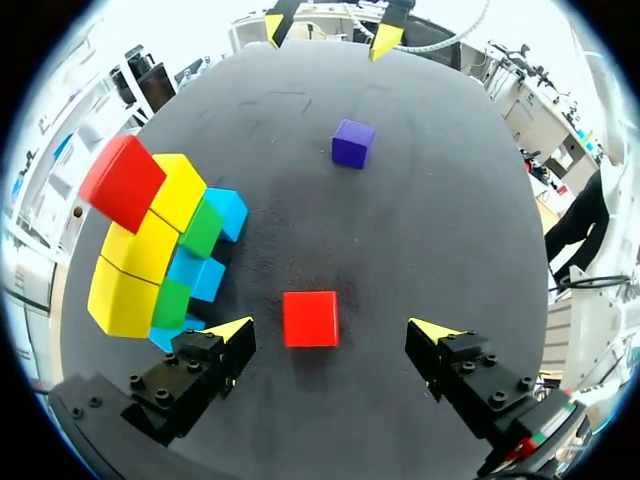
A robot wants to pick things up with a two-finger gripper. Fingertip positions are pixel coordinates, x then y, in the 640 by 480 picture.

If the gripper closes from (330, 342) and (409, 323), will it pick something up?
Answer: No

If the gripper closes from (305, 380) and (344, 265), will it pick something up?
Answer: Yes

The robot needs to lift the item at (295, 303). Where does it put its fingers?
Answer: [[274, 319], [351, 318]]

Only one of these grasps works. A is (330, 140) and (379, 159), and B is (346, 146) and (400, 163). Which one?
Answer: A

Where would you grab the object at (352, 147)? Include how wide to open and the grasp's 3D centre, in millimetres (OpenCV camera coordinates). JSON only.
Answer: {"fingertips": [[326, 143], [380, 158]], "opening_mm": 53, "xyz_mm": [22, -89, 184]}

